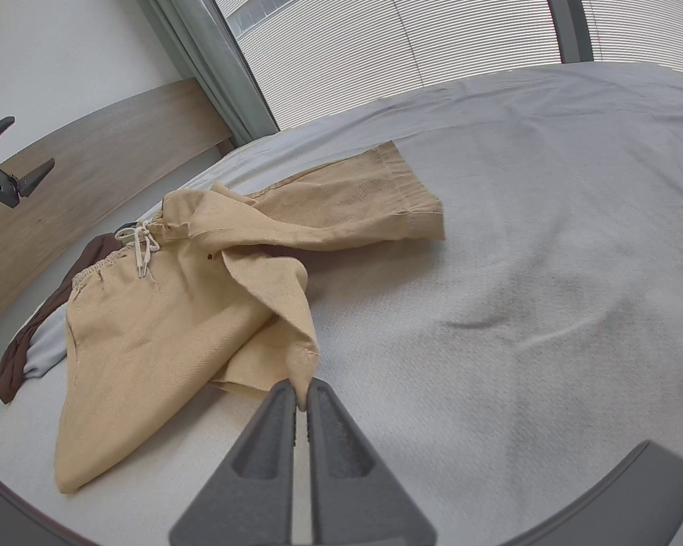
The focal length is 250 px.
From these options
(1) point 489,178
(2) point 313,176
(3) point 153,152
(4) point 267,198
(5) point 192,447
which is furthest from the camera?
(3) point 153,152

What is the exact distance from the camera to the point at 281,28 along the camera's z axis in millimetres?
795

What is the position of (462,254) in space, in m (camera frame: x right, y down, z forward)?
(0.069, -0.010, 0.138)

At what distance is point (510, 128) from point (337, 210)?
231 mm

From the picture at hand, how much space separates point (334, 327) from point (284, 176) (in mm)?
329

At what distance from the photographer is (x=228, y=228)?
149mm

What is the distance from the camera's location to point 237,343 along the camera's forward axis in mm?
130

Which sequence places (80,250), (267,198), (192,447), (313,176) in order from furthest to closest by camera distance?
(80,250) > (313,176) > (267,198) > (192,447)

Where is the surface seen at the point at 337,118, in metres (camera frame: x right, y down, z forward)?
(0.000, -0.499, 0.730)

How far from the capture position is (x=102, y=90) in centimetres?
58.7

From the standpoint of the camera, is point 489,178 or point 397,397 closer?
point 397,397

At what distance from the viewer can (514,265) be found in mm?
119

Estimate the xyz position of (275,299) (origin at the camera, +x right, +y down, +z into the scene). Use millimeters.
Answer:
(-30, 13, 114)

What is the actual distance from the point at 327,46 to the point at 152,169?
3.039ft

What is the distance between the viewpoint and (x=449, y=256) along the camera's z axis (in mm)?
141

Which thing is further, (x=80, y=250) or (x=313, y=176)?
(x=80, y=250)

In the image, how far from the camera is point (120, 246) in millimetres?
344

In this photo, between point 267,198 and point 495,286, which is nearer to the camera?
point 495,286

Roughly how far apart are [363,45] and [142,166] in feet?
3.451

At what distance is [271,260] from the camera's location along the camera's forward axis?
0.134 metres

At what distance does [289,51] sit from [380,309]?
1.282 meters

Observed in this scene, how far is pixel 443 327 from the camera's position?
0.112 meters

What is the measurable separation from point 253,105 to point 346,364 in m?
1.294
